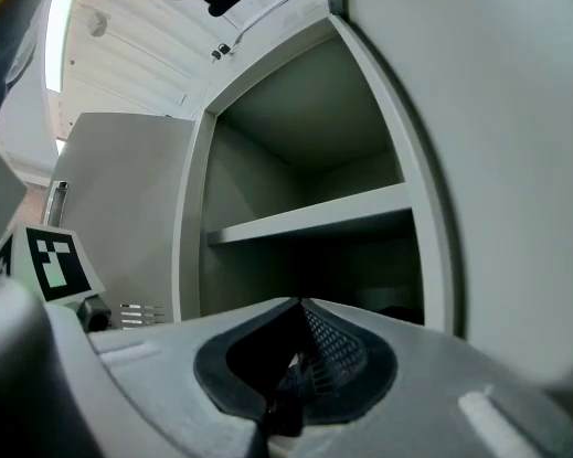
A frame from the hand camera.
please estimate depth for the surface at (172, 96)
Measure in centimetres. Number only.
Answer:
135.6
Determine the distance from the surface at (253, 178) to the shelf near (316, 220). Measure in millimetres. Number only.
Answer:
250
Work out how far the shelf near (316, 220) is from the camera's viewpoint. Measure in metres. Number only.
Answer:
0.151
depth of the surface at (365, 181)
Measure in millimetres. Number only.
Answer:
437
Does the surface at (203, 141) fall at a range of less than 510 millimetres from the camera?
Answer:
Yes
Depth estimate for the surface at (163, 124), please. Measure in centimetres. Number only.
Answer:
22.9
